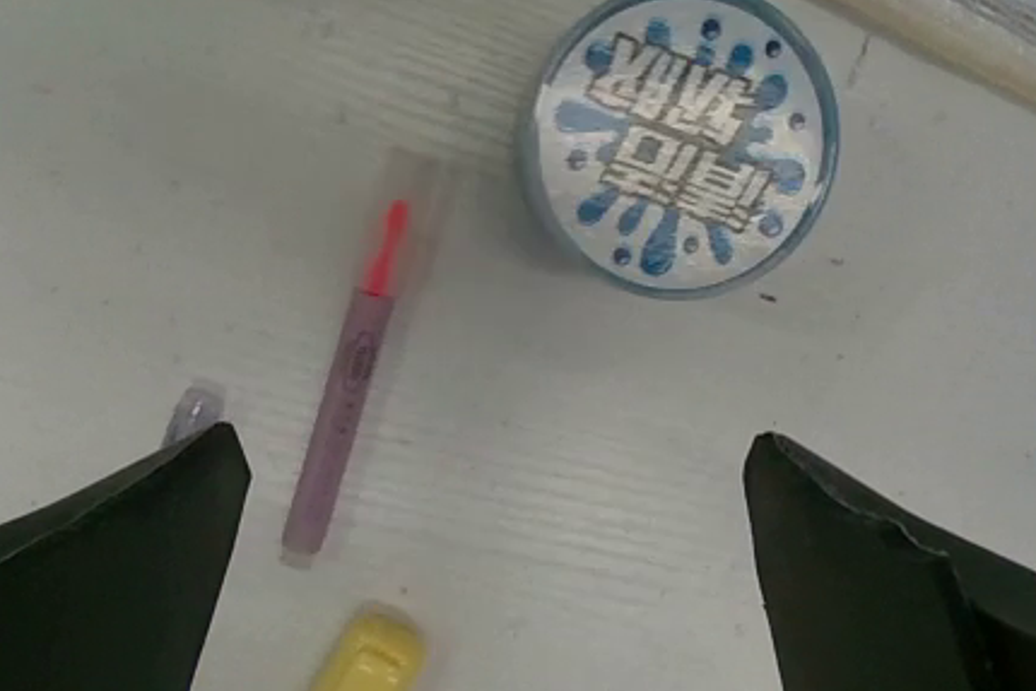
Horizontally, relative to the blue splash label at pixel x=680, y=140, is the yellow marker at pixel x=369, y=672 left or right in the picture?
left
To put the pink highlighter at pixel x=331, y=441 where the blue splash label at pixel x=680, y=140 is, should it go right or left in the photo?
right
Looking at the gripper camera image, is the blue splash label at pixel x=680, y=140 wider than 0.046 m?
yep
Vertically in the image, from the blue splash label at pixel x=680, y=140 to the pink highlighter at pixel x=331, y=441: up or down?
down
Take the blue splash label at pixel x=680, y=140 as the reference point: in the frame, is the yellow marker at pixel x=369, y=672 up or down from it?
down
